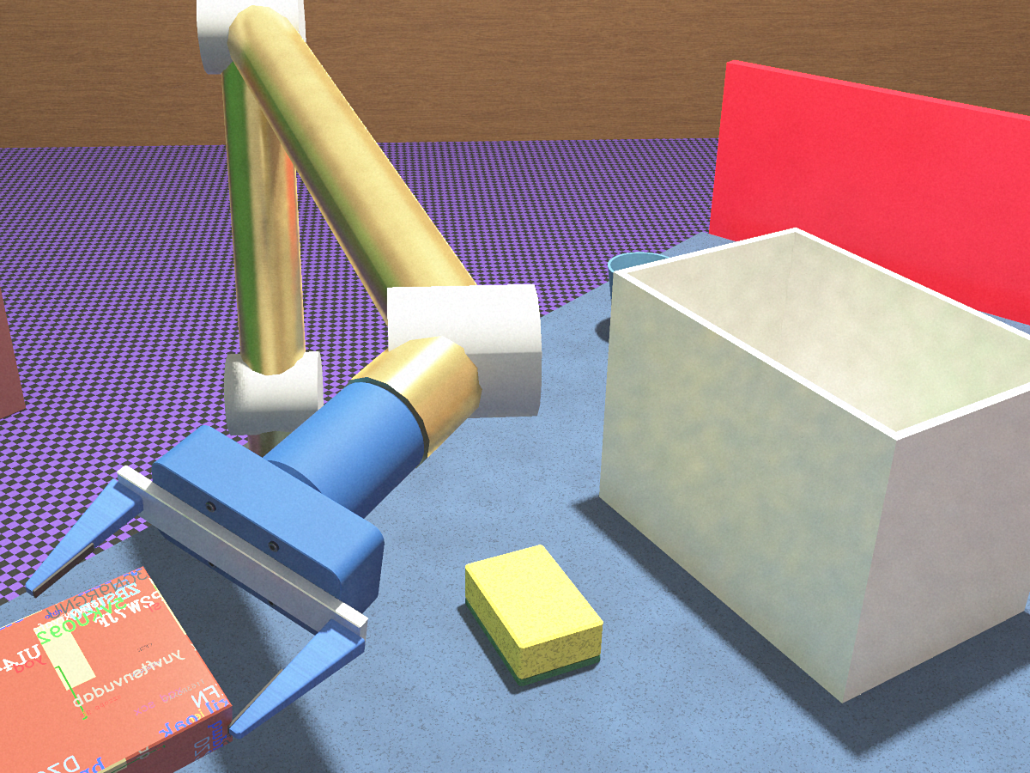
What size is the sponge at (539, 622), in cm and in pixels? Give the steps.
Physical size ≈ 10.6 cm
Opposite edges: (497, 557), (571, 670)
Apparent size = √((571 - 497)² + (670 - 557)²) = 135 px
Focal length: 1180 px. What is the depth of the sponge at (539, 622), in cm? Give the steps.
Depth = focal length · physical size / apparent size = 1180 · 10.6 / 135 = 92.7 cm
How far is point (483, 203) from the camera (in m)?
3.639
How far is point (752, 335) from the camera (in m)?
1.066
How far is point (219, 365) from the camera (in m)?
2.687
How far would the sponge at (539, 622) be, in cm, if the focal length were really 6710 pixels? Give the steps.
Depth = focal length · physical size / apparent size = 6710 · 10.6 / 135 = 526.9 cm
